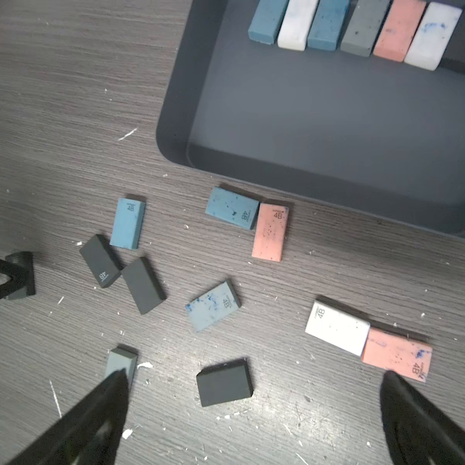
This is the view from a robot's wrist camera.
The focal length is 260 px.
The overall length of the black eraser works out to 0.05m.
The storage box is at a depth of 0.22m.
